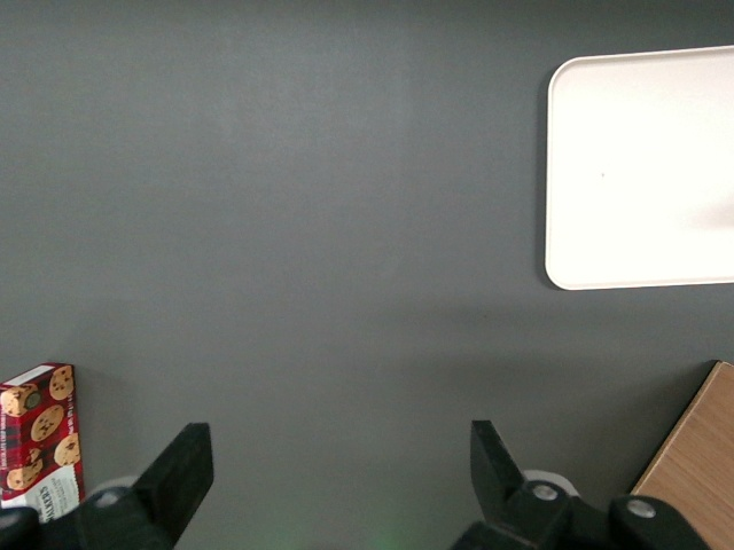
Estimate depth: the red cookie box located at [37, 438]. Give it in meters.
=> 0.571 meters.
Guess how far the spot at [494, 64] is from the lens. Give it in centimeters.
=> 50.4 centimeters.
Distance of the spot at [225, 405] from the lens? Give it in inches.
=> 24.0 inches.
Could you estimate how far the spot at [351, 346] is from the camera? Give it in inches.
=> 22.9 inches.
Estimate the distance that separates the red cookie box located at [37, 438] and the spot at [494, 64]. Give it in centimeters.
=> 73.0 centimeters.
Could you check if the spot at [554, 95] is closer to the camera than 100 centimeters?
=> Yes.
